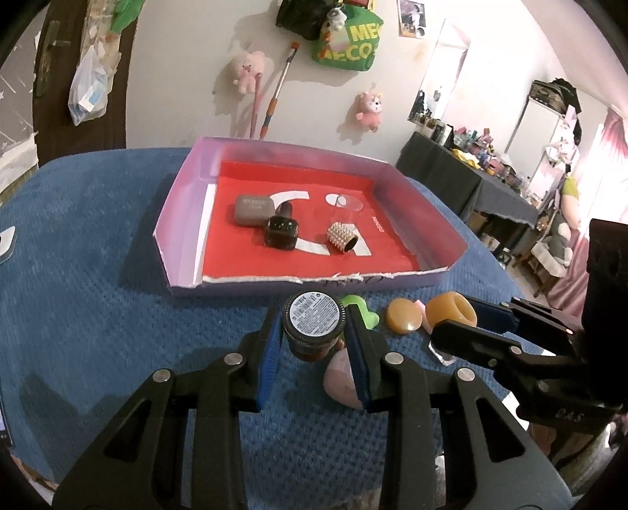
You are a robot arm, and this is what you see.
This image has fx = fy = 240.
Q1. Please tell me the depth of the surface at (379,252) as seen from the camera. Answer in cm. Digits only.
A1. 30.0

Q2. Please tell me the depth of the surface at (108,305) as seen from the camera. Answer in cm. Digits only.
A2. 15.1

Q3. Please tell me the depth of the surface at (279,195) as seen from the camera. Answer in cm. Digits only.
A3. 34.1

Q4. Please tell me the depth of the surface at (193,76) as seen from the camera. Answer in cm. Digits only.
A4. 92.1

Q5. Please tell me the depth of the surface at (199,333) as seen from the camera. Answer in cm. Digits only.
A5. 16.6

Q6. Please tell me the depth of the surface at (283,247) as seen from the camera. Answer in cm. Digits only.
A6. 25.8

